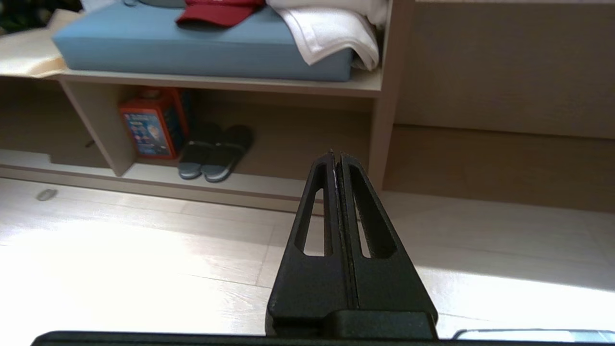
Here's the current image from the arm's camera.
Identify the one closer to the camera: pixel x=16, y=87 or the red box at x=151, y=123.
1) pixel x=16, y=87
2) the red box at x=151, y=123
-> 2
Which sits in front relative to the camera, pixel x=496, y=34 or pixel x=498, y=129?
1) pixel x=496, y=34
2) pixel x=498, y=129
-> 1
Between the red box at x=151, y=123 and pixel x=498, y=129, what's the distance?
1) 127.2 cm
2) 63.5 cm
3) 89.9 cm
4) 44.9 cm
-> 1
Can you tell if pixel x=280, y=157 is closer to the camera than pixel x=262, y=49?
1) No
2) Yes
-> 1
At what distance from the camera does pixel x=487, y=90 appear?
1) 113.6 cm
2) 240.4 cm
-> 1
